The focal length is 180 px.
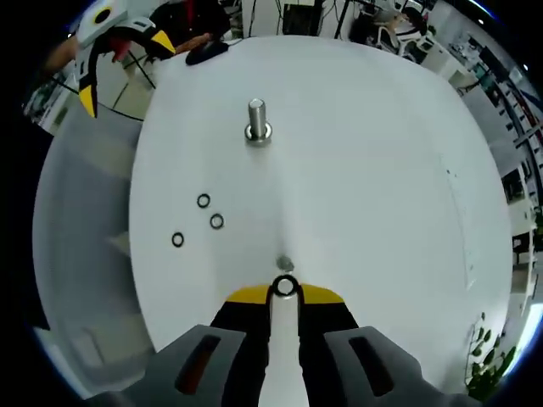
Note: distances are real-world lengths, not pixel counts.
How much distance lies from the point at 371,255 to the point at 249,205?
16.4cm

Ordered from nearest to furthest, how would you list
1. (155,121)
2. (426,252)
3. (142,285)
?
(142,285), (426,252), (155,121)

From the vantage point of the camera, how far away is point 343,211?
213 mm

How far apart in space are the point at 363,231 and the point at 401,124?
238 mm

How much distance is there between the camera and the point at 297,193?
0.710 ft

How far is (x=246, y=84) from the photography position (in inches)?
10.39

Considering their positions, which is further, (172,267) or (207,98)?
(207,98)

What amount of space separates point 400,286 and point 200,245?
0.269 meters

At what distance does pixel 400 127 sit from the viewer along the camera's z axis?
25.8 cm

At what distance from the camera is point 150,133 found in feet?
0.771

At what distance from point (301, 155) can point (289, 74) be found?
0.632 ft

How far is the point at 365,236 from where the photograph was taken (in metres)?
0.207

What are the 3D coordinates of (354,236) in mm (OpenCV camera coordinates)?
(94, 36, 206)

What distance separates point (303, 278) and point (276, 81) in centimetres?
31.7

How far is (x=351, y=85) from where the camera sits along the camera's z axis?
27.9 cm

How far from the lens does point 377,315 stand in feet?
0.596

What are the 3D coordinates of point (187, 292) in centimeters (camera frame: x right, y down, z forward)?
(-11.0, 10.3, 18.1)

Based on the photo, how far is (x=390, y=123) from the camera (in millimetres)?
259

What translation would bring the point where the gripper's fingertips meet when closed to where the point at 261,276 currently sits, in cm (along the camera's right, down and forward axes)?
(-2.2, 1.6, 6.6)

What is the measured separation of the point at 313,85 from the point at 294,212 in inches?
9.46

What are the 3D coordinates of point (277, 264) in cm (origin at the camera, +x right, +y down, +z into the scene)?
(-0.1, 6.3, 19.6)

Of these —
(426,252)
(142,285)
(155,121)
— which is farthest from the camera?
(155,121)

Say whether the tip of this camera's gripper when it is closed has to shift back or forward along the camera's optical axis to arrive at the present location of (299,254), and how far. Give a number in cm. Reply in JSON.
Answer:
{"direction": "forward", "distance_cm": 7.4}

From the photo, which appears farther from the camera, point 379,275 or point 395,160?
point 395,160

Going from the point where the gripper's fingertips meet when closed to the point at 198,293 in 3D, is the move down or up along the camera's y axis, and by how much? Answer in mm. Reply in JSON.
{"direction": "down", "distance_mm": 41}

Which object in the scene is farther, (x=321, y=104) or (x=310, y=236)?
(x=321, y=104)

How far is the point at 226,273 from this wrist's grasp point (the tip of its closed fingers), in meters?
0.091
